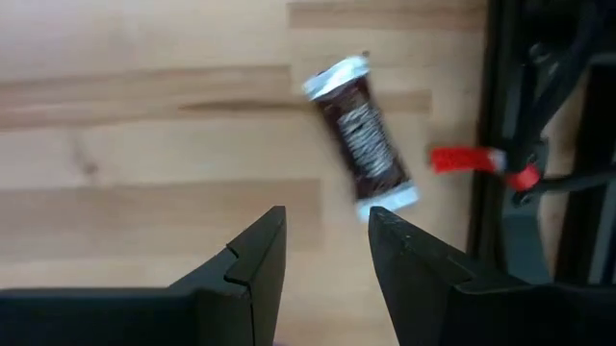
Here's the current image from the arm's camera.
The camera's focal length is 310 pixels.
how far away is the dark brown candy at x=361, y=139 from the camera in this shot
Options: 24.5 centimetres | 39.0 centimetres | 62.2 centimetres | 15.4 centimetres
15.4 centimetres

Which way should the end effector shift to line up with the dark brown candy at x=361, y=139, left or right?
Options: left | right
right

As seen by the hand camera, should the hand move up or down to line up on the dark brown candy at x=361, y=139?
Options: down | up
up

